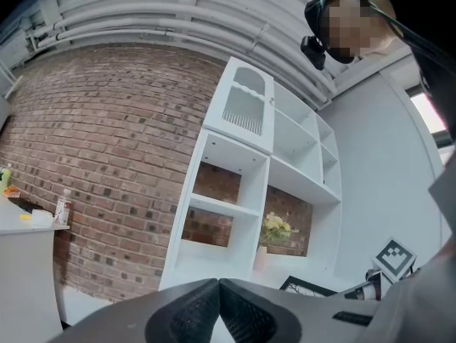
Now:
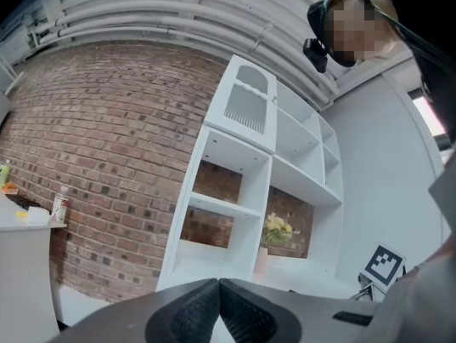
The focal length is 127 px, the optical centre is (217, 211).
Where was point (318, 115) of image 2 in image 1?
[315, 114]
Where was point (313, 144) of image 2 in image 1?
[311, 143]
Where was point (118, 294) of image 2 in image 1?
[121, 294]
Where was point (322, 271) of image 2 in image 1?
[321, 269]
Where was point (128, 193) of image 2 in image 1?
[130, 195]
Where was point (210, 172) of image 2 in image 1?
[209, 173]
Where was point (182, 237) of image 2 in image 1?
[183, 237]
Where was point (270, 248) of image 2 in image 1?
[269, 247]
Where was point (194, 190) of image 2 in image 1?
[194, 191]
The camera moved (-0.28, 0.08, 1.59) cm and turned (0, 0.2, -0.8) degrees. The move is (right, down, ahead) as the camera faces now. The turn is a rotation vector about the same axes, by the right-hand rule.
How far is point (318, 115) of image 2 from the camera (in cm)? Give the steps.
In image 1: (315, 114)
Lens distortion: too large to triangulate
Estimated depth ≈ 66.6 cm
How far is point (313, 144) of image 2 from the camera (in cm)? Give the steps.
In image 1: (311, 143)
Lens distortion: too large to triangulate
Estimated depth ≈ 65.1 cm
